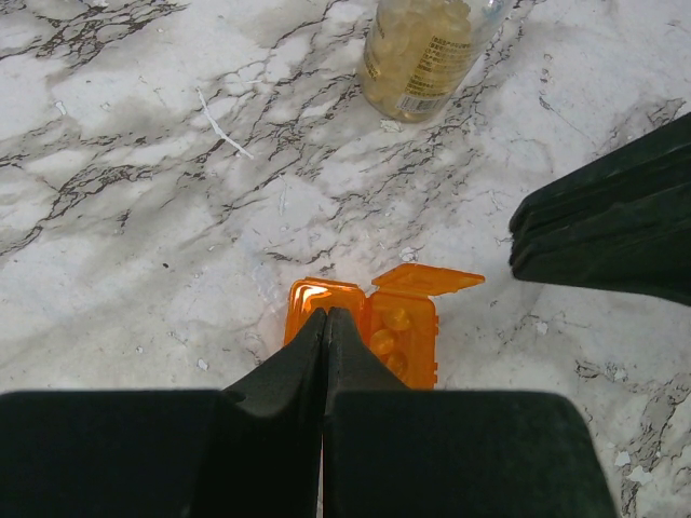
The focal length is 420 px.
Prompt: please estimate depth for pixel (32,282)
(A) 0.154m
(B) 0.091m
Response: (A)

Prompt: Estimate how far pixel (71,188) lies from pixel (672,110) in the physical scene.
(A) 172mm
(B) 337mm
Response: (B)

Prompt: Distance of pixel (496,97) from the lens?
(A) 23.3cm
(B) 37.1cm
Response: (A)

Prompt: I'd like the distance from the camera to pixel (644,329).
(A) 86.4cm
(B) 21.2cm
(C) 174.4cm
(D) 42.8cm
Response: (B)

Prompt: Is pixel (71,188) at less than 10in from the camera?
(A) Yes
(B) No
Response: (A)

